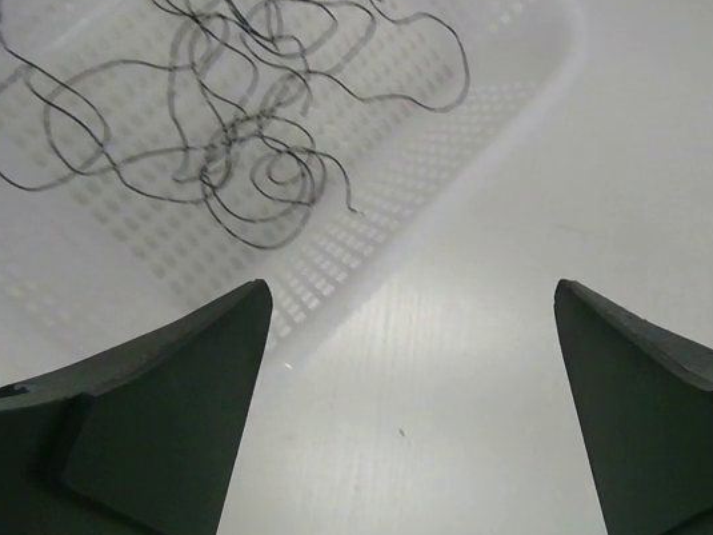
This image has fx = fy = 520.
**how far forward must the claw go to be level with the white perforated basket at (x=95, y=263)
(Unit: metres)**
0.118 m

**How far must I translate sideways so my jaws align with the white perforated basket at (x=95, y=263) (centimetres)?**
Left 19.4 cm

